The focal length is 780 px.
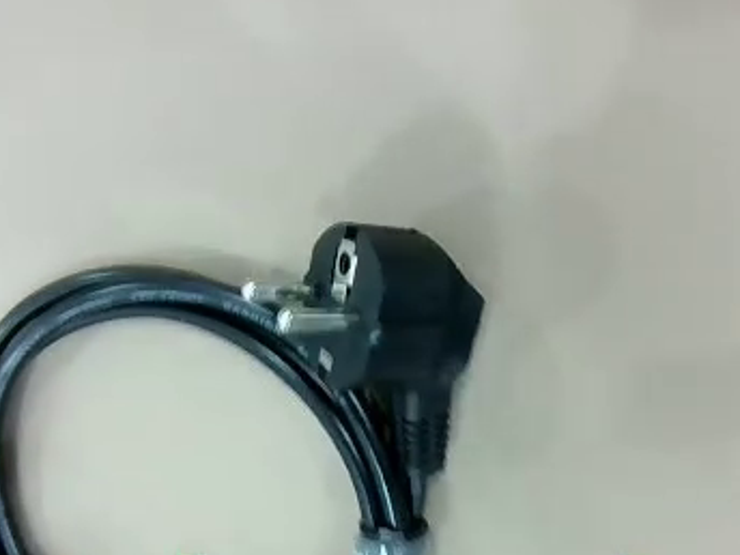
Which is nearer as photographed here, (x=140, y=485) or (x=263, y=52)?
(x=263, y=52)

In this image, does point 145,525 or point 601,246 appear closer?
point 601,246

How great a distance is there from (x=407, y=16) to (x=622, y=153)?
6.1 cm

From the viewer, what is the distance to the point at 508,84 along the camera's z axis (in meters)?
0.180

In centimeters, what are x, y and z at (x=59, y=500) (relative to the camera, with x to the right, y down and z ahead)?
(-10.2, 7.0, 23.1)

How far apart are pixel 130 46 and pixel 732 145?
15.5 cm

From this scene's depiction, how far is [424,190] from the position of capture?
0.189 m

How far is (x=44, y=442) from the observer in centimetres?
22.7

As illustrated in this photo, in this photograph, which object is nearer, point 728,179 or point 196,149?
point 728,179

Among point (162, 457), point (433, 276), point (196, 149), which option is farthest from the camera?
point (162, 457)

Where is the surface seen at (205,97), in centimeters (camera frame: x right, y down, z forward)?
(-4.2, -4.7, 19.3)

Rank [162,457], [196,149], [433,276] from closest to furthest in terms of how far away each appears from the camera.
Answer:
[433,276]
[196,149]
[162,457]

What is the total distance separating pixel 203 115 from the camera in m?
0.195

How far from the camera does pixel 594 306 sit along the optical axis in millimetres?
188

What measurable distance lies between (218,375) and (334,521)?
5.4cm

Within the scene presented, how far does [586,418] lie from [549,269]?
41 millimetres

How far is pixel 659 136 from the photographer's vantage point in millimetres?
176

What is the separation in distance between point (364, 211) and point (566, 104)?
0.056 metres

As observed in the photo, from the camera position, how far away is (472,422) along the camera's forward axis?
0.657 feet

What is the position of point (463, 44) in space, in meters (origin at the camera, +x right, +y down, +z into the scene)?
(0.022, -0.056, 0.180)

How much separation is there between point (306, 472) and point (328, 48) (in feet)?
0.376

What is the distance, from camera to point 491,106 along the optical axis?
182mm

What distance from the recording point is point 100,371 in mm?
217
